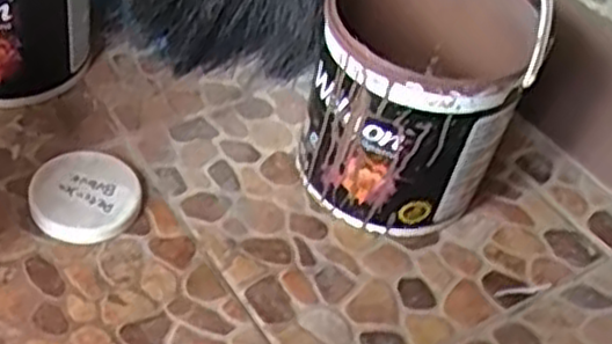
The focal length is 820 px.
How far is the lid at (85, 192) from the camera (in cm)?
74.8
